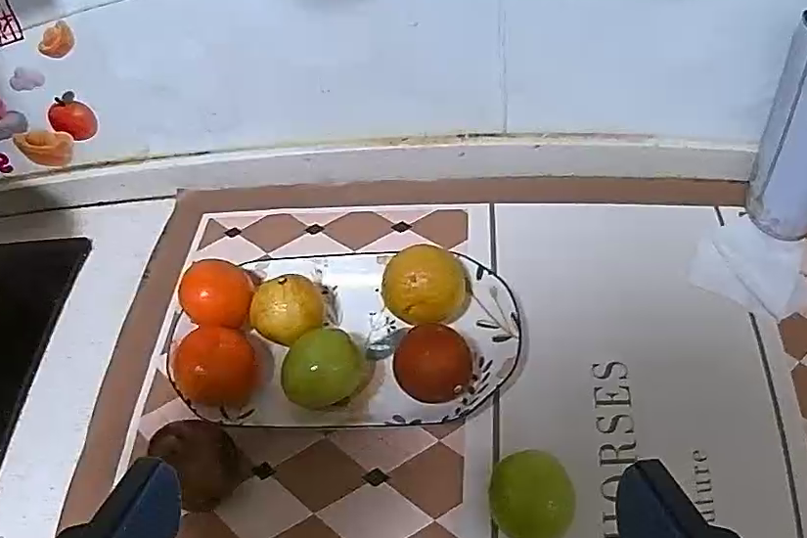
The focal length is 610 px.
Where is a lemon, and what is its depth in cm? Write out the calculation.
Location: (425, 282)
Opposite edges: (382, 284), (468, 284)
Size in the image = 468 - 382 = 86 px
Physical size ≈ 6.1 cm
Distance from the camera = focal length * physical size / size in the image = 610 * 6.1 / 86 = 43.3 cm
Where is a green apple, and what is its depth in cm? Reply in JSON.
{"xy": [527, 493], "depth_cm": 33.9}
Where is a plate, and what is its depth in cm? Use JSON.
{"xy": [348, 282], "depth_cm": 49.7}
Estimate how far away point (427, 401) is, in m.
0.41
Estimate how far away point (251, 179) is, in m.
0.59
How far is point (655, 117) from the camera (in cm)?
50.9
